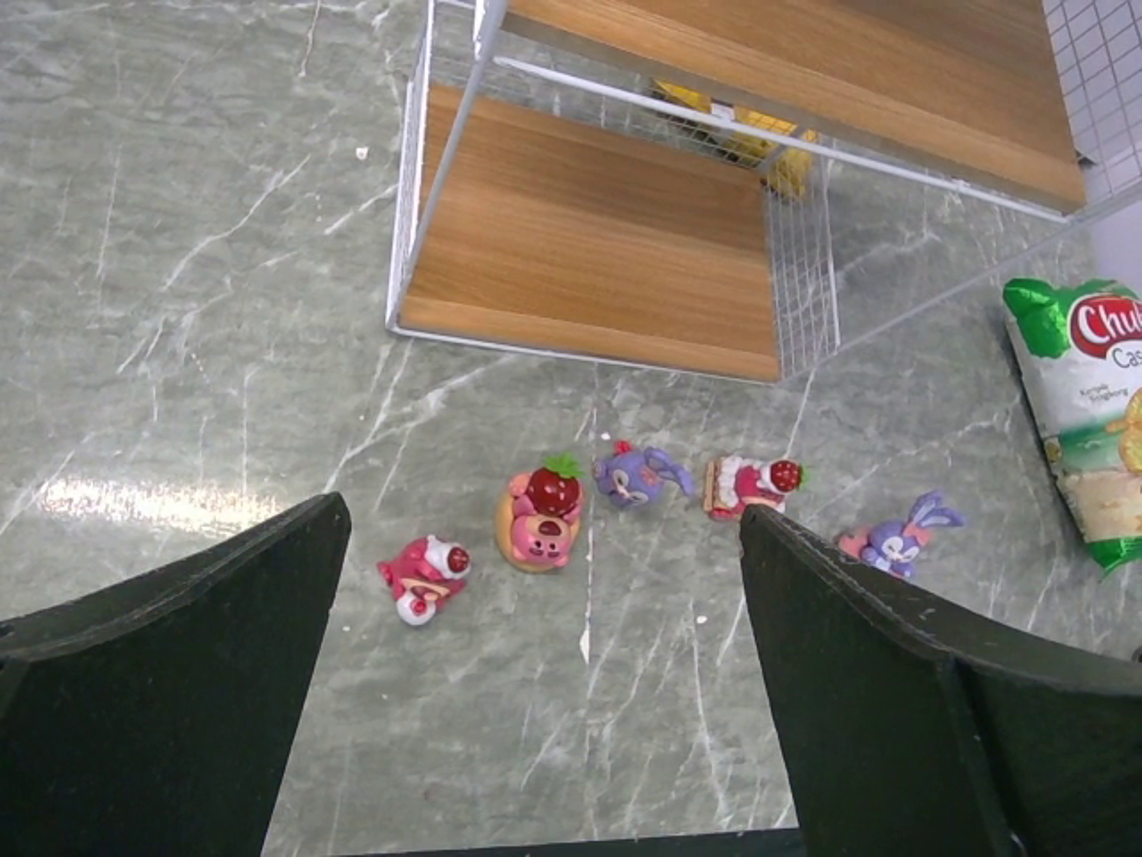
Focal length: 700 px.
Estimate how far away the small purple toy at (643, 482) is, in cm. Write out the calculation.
Actual span ≈ 3.4 cm
Opposite edges: (637, 450), (648, 503)
Apparent span = sqrt((648 - 637)^2 + (503 - 450)^2) = 54 px
Distance from the camera = focal length * actual span / apparent span = 700 * 3.4 / 54 = 44.1 cm
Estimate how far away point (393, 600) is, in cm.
41.3
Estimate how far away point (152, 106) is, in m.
0.43
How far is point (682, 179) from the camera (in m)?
0.56
